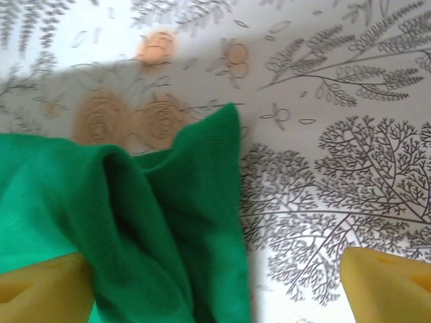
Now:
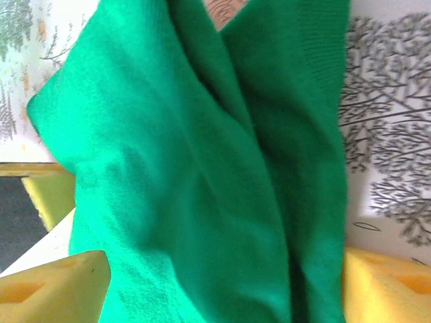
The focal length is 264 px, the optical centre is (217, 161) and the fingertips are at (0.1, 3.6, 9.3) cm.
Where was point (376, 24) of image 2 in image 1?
[271, 151]
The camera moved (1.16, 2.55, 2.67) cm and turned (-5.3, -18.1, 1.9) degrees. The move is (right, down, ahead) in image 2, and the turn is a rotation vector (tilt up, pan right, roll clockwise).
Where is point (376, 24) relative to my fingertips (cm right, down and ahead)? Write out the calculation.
Match in image 1: (271, 151)
Lens distortion: small
Without the rotation = (271, 151) rotated by (5.3, 18.1, -1.9) degrees = (367, 120)
Shift in y = 120 - 24 = 96 px
Pixels from centre = 120 - 161 = -41 px
Depth = (focal length * move down - pixels from centre * move ahead) / shift = (264 * 2.55 - (-41) * 2.67) / 96 = (673.2 - (-109.47)) / 96 = 782.67 / 96 = 8.2 cm
Right of the camera = (x - centre x) * depth / focal length = (376 - 217) * 8.2 / 264 = 4.9 cm
Down from the camera = (y - centre y) * depth / focal length = (24 - 161) * 8.2 / 264 = -4.3 cm
From the fingertips = (right, down, depth) - fingertips = (4.9, -4.3, 8.2) - (0.1, 3.6, 9.3) = (4.8, -7.9, -1.1) cm
Between the fingers? no
